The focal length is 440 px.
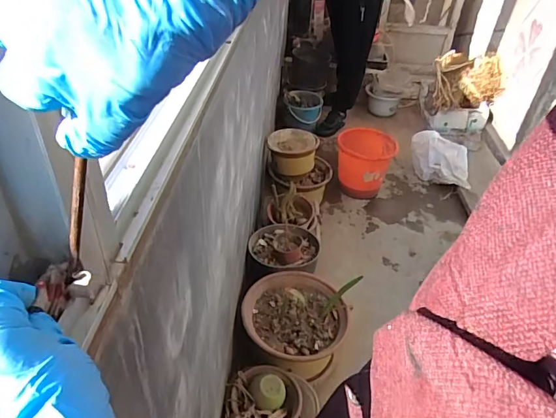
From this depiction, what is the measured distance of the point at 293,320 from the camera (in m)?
1.260

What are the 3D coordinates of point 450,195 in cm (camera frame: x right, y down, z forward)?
(81.6, -6.3, 207.0)

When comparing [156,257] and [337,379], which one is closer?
[156,257]

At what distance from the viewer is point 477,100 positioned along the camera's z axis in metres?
2.466

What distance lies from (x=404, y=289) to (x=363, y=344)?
10.46 inches

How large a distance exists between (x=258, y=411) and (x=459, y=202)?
1.386 meters

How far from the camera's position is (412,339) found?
192 mm

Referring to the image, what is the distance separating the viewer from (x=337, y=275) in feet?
5.452

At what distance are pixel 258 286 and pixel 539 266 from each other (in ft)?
3.931

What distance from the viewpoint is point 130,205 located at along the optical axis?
14.12 inches

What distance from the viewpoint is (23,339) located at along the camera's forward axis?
172mm

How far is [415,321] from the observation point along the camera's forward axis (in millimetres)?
196

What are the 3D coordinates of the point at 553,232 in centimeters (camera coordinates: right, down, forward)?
(10.0, 0.9, 15.9)

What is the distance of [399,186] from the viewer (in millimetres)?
2094

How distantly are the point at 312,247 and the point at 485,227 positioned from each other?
50.29 inches

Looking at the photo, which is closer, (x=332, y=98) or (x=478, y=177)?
(x=478, y=177)

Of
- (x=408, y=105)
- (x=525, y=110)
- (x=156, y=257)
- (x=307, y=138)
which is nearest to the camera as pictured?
(x=156, y=257)

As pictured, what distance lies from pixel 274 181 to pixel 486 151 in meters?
1.196

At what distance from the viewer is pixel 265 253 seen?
1449 mm

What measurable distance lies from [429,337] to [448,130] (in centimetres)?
250.8

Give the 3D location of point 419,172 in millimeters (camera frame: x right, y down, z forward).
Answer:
(692, -181, 2144)

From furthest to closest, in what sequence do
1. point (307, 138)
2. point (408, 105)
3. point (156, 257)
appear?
point (408, 105) → point (307, 138) → point (156, 257)

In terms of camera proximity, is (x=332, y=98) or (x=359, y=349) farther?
(x=332, y=98)
